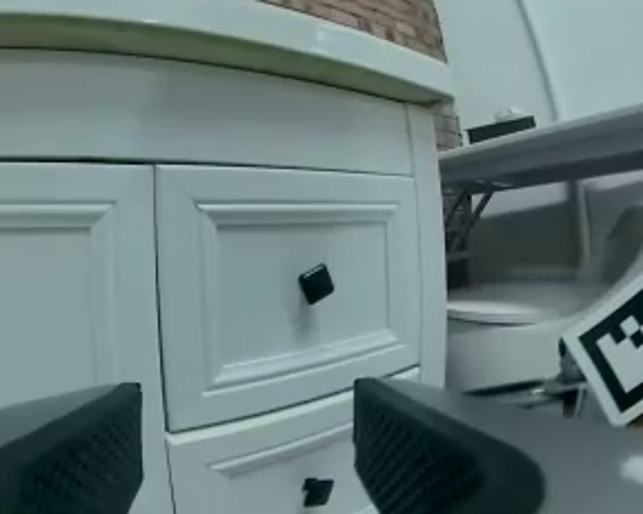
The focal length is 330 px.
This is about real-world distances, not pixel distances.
Distance, the point at <397, 123> to the point at <508, 150>?
Answer: The segment joining the point at <397, 123> and the point at <508, 150> has a length of 13.0 inches.
I need to know which is nearer the camera, the point at <81, 241> or the point at <323, 147>.
Answer: Of the point at <81, 241> and the point at <323, 147>, nearest the camera position is the point at <81, 241>.
The point at <508, 150> and the point at <330, 25>: which is further from the camera?
Answer: Of the pair the point at <508, 150> and the point at <330, 25>, the one farther out is the point at <508, 150>.
how far away is the point at <397, 123> from the camera in this shot
Answer: The distance between the lens and the point at <397, 123> is 15.1 inches.
Could you estimate how far the point at <297, 325> is from the camera?
Answer: The estimated depth of the point at <297, 325> from the camera is 12.4 inches.
